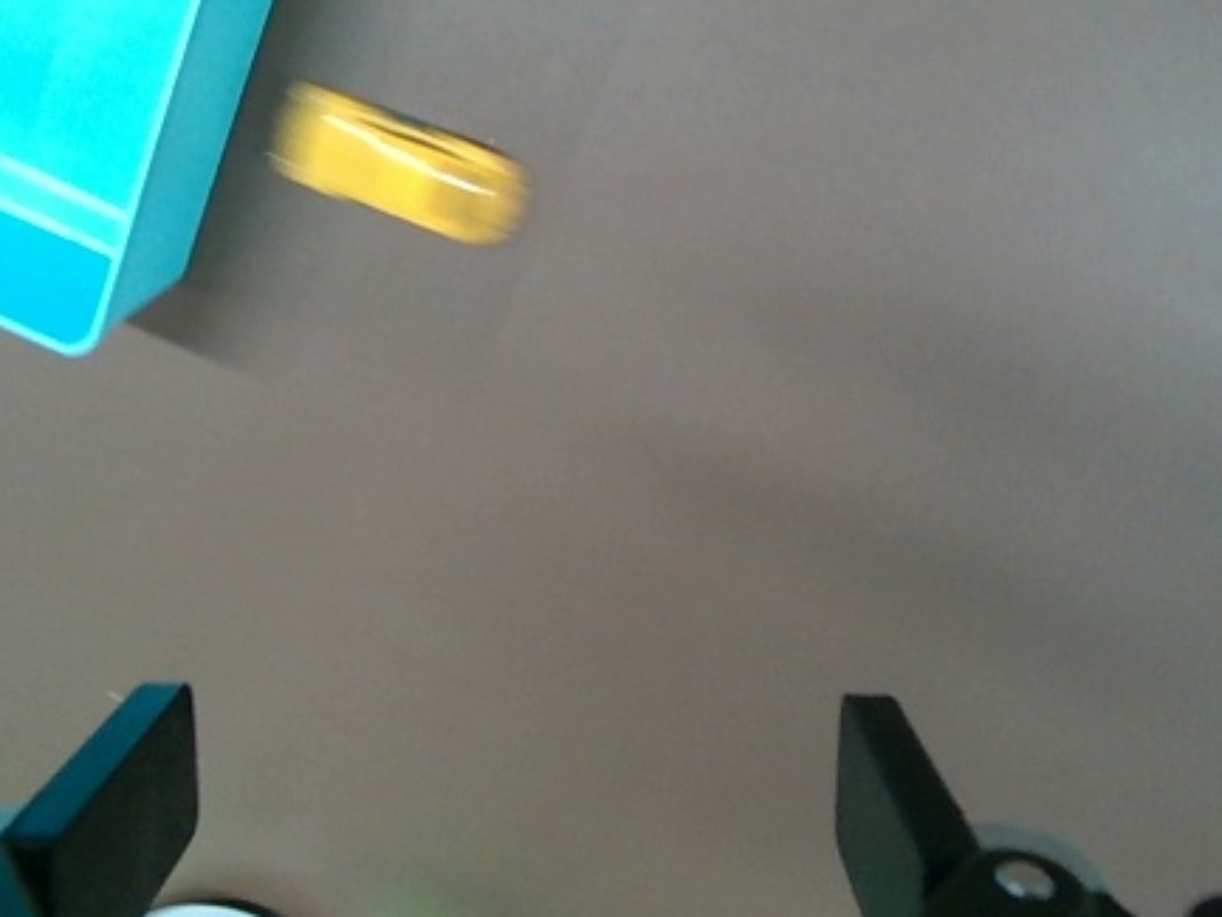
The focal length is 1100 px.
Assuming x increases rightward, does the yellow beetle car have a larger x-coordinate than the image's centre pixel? no
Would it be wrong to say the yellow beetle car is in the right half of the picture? yes
